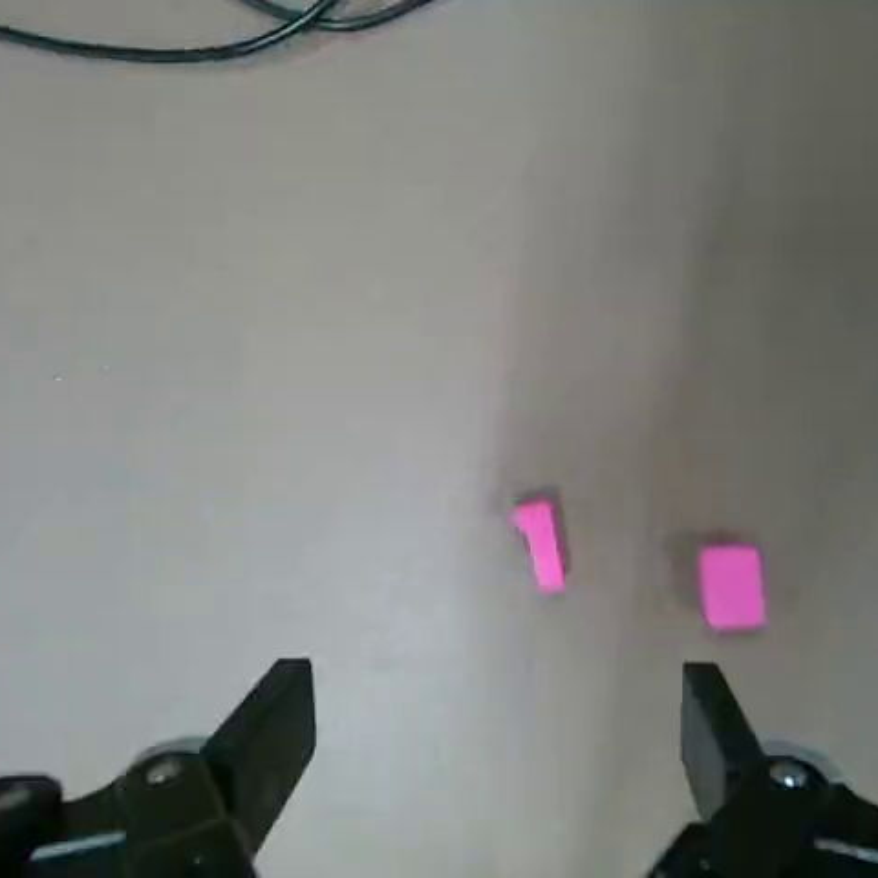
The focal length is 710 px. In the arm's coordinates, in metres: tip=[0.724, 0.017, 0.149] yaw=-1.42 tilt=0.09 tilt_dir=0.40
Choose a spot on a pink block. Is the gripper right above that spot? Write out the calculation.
Pink block: pixel (728, 567)
Spot straight below the gripper: (533, 558)
Error right in the image: about 0.081 m
Error up in the image: about -0.002 m
Image right, in the arm's axes = (cos(yaw), sin(yaw)) = (cos(-1.42), sin(-1.42)) = (0.150, -0.989)
Image up, in the arm's axes = (-sin(yaw), cos(yaw)) = (0.989, 0.150)
Move = error right * image right + error up * image up = 0.081 * (0.150, -0.989) + (-0.002) * (0.989, 0.150) = (0.010, -0.080) m
New position = tip + move = (0.724, 0.017) + (0.010, -0.080) = (0.734, -0.063) m
Length of the move = sqrt(0.010^2 + (-0.080)^2) = 0.081 m
Lined up (within 0.02 m)? 0.081 >= 0.02, so no
